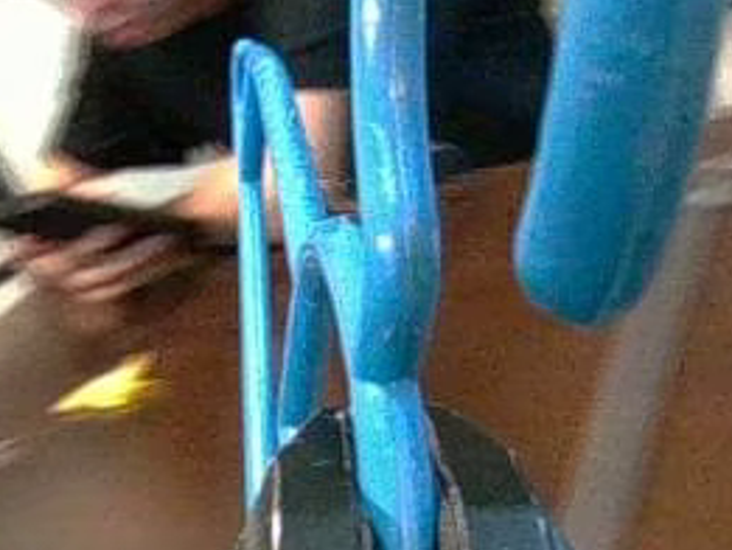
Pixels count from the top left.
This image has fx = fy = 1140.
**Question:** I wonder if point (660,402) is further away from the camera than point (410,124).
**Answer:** Yes

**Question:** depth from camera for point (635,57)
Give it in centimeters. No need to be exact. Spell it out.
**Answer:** Six centimetres

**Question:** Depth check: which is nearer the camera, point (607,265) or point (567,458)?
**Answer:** Point (607,265)

